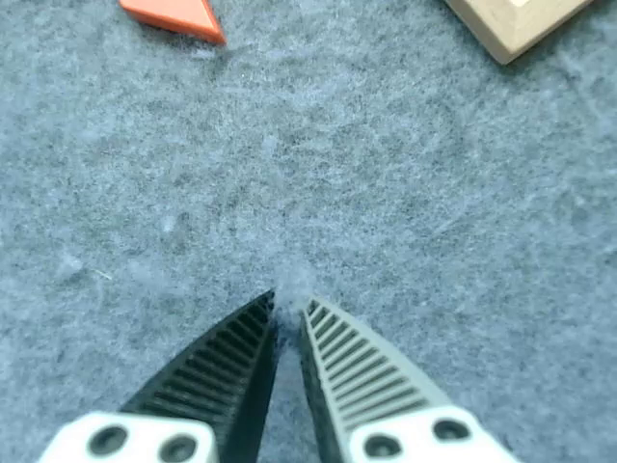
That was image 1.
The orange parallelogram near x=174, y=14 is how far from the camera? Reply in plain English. It's roughly 133 millimeters from the lens.
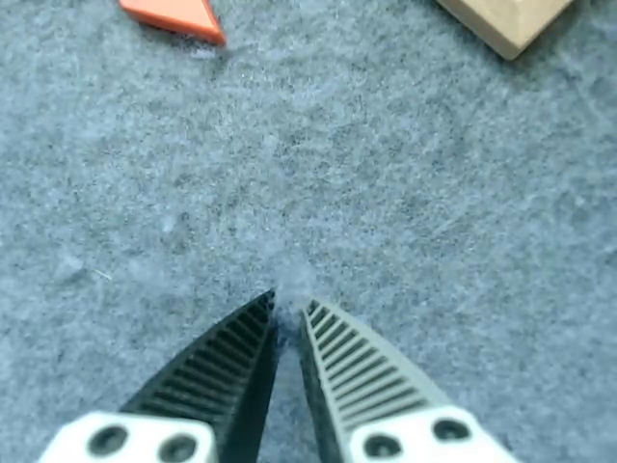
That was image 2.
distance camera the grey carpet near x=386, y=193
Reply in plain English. 131 millimeters.
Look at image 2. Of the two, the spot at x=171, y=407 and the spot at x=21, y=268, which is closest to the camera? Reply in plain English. I'd say the spot at x=171, y=407.
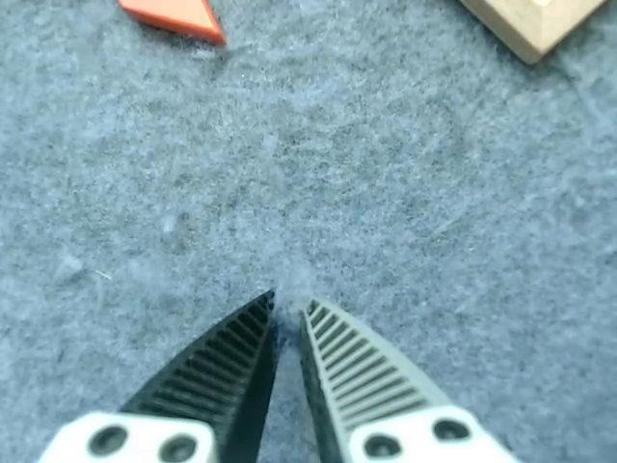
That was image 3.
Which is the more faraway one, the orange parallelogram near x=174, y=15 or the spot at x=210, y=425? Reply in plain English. It would be the orange parallelogram near x=174, y=15.
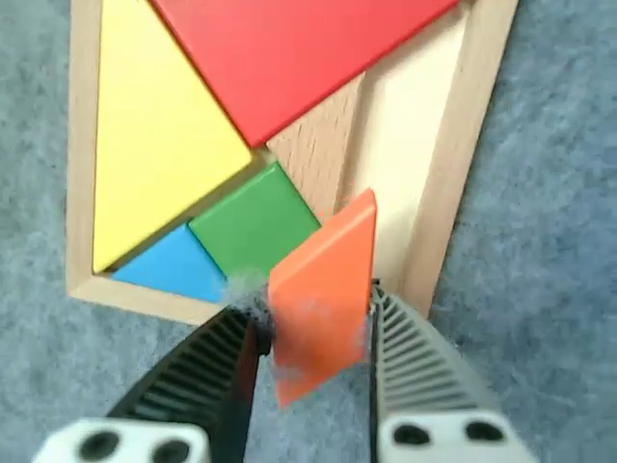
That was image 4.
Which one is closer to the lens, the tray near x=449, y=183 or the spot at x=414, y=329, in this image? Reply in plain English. The spot at x=414, y=329, it seems.
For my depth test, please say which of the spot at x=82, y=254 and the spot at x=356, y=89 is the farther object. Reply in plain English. the spot at x=82, y=254
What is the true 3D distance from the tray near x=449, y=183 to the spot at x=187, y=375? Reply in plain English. I get 87 millimeters.
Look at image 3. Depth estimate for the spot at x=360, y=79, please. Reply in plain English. About 134 millimeters from the camera.
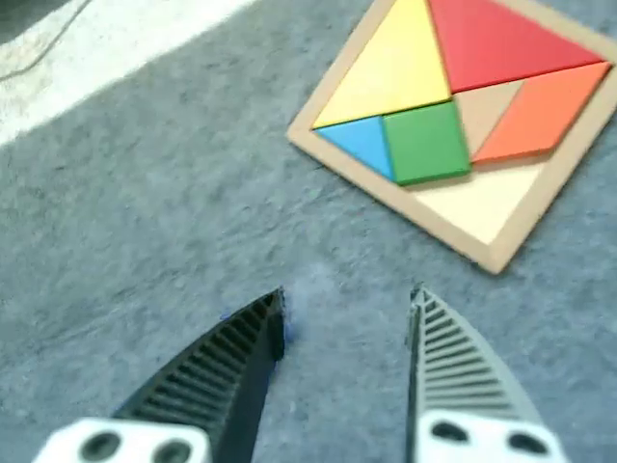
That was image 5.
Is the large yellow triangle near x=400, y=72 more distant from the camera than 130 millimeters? Yes.
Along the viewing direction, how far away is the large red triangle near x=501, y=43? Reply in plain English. The depth is 202 millimeters.
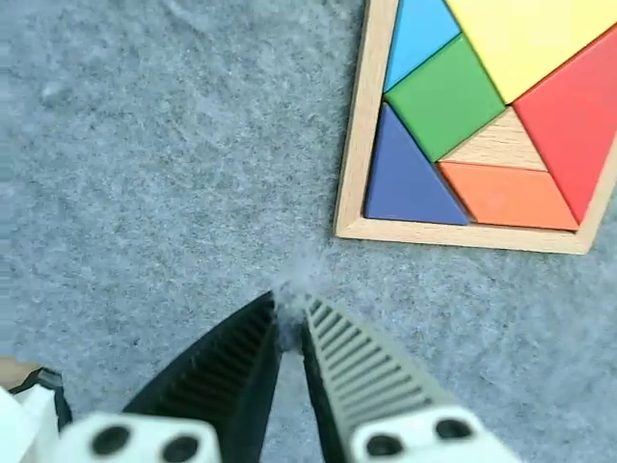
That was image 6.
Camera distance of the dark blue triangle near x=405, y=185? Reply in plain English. It's roughly 183 millimeters from the lens.
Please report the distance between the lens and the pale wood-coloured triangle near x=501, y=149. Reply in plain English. About 180 millimeters from the camera.
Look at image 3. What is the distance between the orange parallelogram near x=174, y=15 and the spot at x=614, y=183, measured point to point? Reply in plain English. My estimate is 138 millimeters.
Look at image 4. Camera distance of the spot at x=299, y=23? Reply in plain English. The spot at x=299, y=23 sits about 117 millimeters away.
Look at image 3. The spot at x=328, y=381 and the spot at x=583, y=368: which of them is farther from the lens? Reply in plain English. That's the spot at x=583, y=368.
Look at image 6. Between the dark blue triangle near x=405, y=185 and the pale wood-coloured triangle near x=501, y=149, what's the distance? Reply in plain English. Looks like 42 millimeters.
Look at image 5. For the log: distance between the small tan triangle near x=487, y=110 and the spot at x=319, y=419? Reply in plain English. Around 169 millimeters, point to point.
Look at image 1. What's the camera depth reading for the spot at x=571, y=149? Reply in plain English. 126 millimeters, roughly.
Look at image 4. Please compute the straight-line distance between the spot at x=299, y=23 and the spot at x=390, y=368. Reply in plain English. Best guess: 91 millimeters.
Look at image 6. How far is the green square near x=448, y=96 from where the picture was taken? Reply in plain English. 170 millimeters.
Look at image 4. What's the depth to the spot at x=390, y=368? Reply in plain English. Depth: 91 millimeters.
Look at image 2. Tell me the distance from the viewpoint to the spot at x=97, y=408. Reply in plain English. Roughly 138 millimeters.
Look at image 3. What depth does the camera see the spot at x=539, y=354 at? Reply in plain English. It's 124 millimeters away.
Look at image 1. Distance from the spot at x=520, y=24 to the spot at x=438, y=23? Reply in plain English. roughly 23 millimeters
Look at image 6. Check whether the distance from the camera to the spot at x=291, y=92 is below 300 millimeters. Yes.
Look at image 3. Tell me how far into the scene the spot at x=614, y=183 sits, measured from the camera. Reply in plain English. It's about 124 millimeters away.
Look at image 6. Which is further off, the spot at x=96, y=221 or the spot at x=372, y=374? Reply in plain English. The farther one is the spot at x=96, y=221.
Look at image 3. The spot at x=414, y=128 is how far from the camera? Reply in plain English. The spot at x=414, y=128 sits about 132 millimeters away.
